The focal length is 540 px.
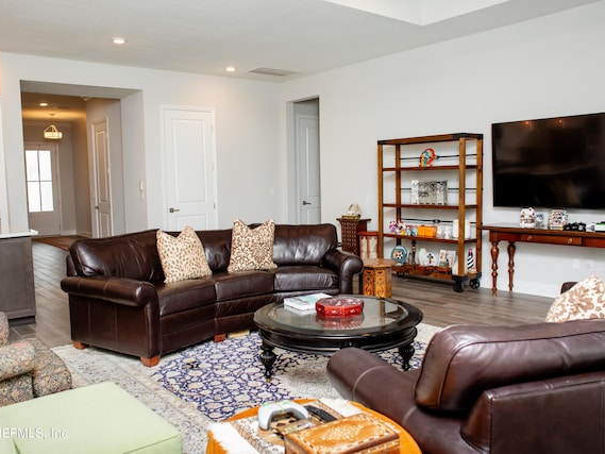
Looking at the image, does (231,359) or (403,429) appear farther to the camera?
(231,359)

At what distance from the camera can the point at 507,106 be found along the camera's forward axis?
570 cm

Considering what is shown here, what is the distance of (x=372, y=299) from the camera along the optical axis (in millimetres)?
3850

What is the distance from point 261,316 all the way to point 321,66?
489 centimetres

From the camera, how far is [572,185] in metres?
5.16

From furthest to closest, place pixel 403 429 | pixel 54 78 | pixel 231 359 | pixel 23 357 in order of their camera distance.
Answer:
1. pixel 54 78
2. pixel 231 359
3. pixel 23 357
4. pixel 403 429

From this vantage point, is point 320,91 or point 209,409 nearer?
point 209,409

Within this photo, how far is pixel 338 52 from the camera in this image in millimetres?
6609

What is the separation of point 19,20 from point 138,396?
3.81m

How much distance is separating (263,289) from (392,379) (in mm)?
2581

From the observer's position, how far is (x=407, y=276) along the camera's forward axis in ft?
22.1

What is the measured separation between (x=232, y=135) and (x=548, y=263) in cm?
477

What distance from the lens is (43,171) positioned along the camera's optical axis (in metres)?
12.9

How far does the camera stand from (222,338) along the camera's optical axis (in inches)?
166

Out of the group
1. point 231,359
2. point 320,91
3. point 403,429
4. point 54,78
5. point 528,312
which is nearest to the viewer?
point 403,429

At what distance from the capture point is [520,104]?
220 inches

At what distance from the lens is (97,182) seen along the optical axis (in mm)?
9102

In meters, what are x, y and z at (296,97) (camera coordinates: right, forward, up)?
(-0.10, 8.35, 2.02)

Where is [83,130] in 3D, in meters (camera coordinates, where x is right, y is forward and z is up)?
(-5.13, 12.45, 2.27)

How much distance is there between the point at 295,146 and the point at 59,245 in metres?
5.66

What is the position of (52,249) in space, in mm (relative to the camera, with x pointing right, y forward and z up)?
(-4900, 10414, -438)

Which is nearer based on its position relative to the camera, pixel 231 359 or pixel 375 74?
pixel 231 359

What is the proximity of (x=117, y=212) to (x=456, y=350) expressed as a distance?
7.66m
